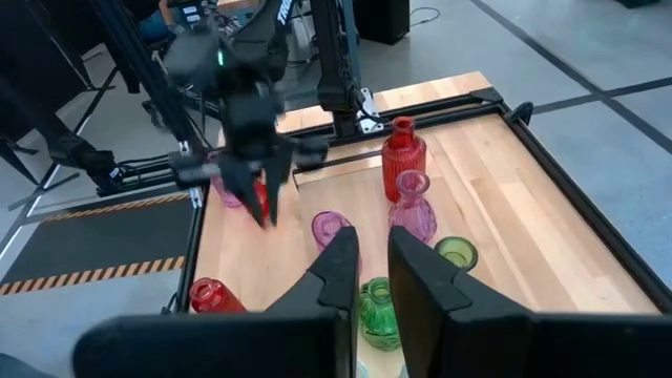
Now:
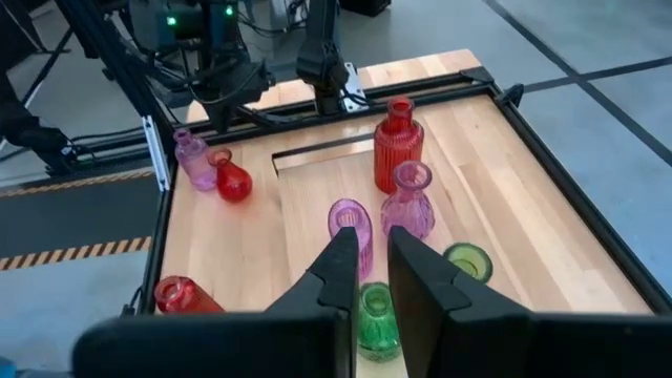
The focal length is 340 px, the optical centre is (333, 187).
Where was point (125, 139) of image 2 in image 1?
[167, 161]
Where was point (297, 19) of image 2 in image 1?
[317, 51]
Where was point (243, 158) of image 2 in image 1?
hidden
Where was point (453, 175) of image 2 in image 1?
[463, 189]
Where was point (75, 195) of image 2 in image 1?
[114, 218]
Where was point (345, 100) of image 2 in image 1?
[362, 122]
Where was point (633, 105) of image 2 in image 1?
[664, 120]
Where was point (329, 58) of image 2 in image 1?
[348, 84]
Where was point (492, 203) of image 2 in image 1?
[502, 214]
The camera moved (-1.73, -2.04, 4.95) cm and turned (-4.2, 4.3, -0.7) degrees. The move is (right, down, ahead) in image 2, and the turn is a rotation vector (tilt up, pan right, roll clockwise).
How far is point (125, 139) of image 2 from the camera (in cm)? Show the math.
Match in image 1: (167, 161)
Lens distortion: small
With the camera's turn undone = (167, 161) rotated by (4.2, -4.3, 0.7) degrees = (133, 132)
Disparity in x = 133 − 125 = 8 px, too small to triangulate
Estimated depth ≈ 76.4 cm
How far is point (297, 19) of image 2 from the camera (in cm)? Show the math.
Match in image 1: (317, 51)
Lens distortion: small
With the camera's turn undone = (317, 51) rotated by (4.2, -4.3, 0.7) degrees = (292, 20)
Disparity in x = 292 − 297 = -5 px, too small to triangulate
Estimated depth ≈ 243.2 cm
